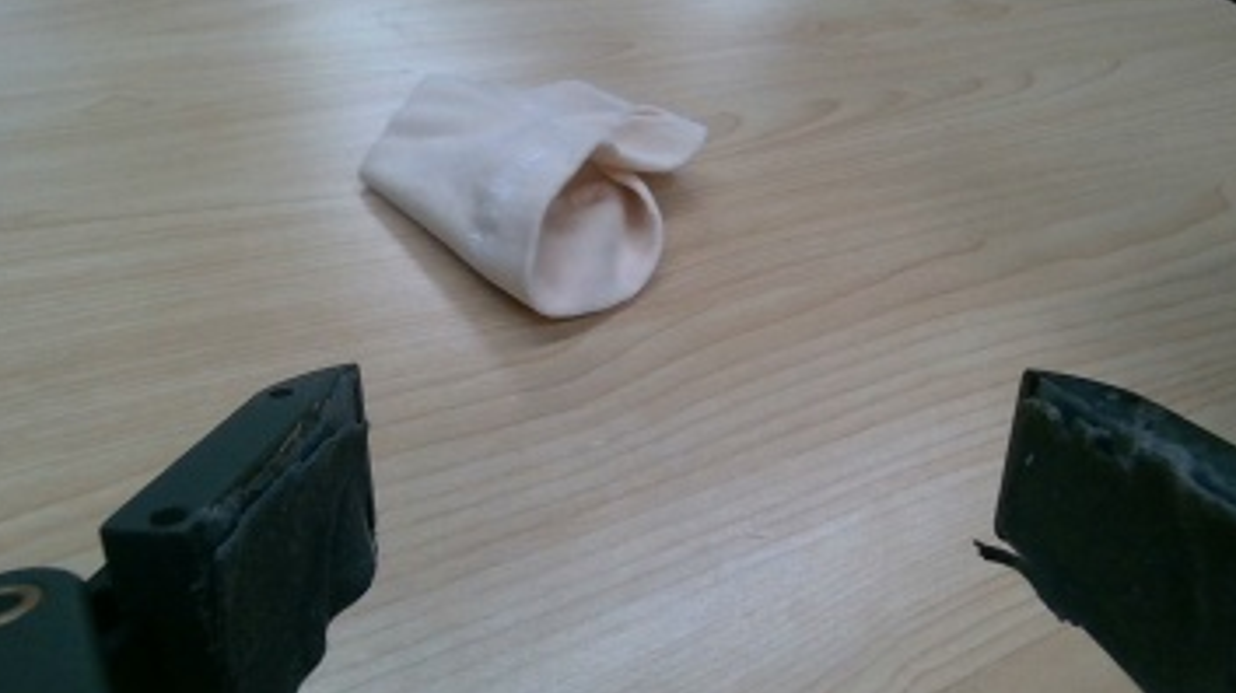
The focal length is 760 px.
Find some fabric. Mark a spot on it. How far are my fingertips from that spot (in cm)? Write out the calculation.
Where the fingertips would meet: pixel (674, 446), depth ≈ 11.4 cm
Fabric: pixel (509, 166), depth ≈ 21.8 cm
Ahead = object depth − fingertip depth = 21.8 − 11.4 = 10.4 cm
Right of the fingertips ≈ -3.8 cm
Down from the fingertips ≈ -7.3 cm
Distance = √(ahead² + right² + down²) = √(10.4² + (-3.8)² + (-7.3)²) = 13.3 cm
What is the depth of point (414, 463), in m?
0.18
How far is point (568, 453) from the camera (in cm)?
19.2
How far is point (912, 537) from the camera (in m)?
0.19
